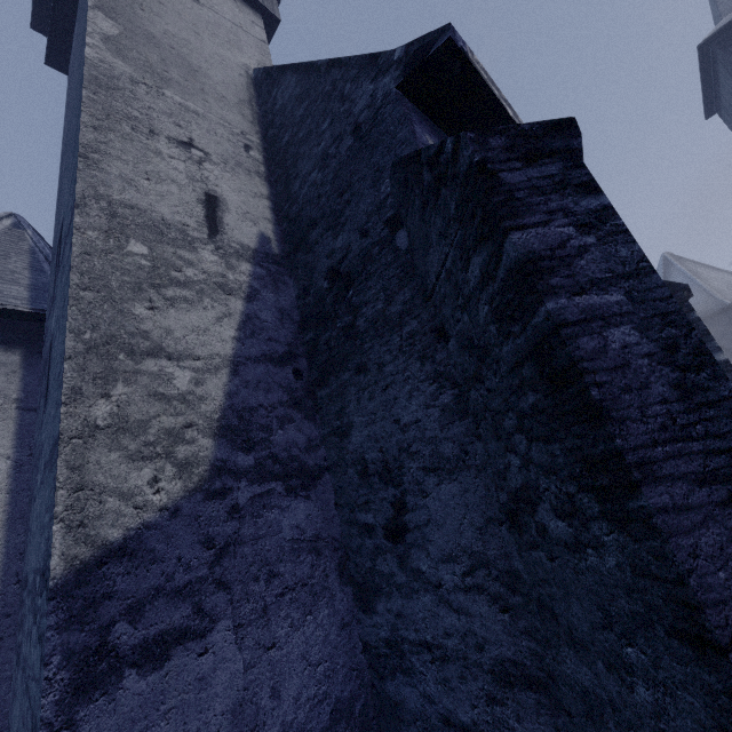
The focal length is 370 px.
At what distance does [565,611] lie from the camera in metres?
2.06

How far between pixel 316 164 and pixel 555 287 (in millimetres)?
4306

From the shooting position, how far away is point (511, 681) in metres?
2.57

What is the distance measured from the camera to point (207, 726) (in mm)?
2613

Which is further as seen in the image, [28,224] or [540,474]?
[28,224]

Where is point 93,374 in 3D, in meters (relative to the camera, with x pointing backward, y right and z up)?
(-3.07, -2.29, -0.07)

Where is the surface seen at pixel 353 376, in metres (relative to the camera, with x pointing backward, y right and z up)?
(-4.06, -0.13, -0.12)

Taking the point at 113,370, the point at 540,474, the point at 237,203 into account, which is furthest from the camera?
the point at 237,203

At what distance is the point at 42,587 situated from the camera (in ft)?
8.76

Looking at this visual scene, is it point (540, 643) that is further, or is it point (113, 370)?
point (113, 370)

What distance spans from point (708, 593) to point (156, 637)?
3.24 metres

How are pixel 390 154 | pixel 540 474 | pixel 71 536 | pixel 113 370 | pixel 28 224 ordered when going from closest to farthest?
1. pixel 540 474
2. pixel 71 536
3. pixel 113 370
4. pixel 390 154
5. pixel 28 224

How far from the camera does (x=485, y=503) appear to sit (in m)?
2.82

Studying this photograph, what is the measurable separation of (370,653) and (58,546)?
9.38 ft

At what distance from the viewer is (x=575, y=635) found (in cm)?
199

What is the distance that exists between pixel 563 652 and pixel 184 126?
22.6 feet

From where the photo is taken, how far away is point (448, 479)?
3.07 m

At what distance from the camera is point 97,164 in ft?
12.9

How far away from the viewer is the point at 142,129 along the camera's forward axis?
15.0ft

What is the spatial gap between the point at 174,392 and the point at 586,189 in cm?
357

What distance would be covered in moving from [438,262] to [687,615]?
94.6 inches

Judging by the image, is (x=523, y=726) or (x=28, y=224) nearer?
(x=523, y=726)

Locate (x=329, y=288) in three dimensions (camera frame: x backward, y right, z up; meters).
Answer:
(-4.52, -0.44, 0.95)
